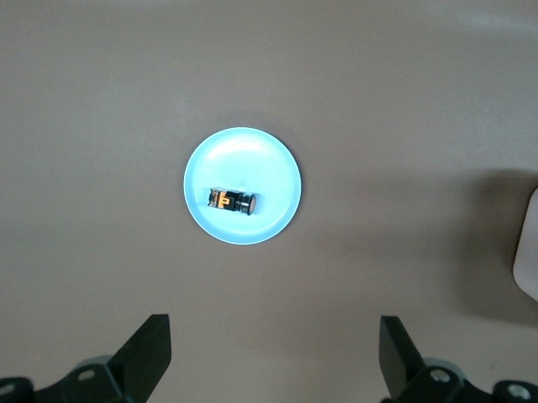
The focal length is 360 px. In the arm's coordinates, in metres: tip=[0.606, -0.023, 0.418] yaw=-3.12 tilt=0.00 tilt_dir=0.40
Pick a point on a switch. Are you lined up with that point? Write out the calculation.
Switch: at (231, 201)
Spot straight below the gripper: (291, 217)
Gap right in the image ≈ -0.090 m
Gap up in the image ≈ 0.029 m
Image right, in the arm's axes = (cos(yaw), sin(yaw)) = (cos(-3.12), sin(-3.12)) = (-1.000, -0.022)
Image up, in the arm's axes = (-sin(yaw), cos(yaw)) = (0.022, -1.000)
Move = gap right × image right + gap up × image up = -0.090 × (-1.000, -0.022) + 0.029 × (0.022, -1.000) = (0.091, -0.027) m
Goal = tip + move = (0.606, -0.023) + (0.091, -0.027) = (0.697, -0.050) m
Distance to move = √(0.091² + (-0.027)²) = 0.095 m
Lined up (within 0.02 m)? 0.095 ≥ 0.02, so no
